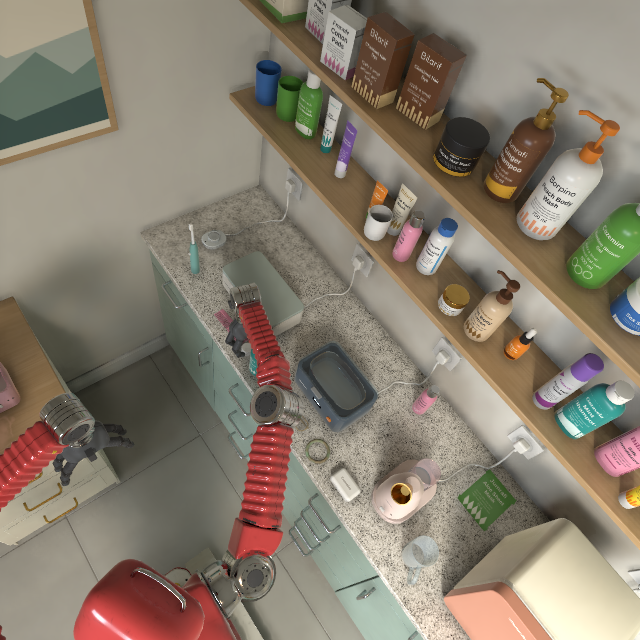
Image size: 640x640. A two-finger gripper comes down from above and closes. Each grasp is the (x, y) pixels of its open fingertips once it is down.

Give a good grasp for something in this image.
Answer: [[333, 493], [353, 476]]

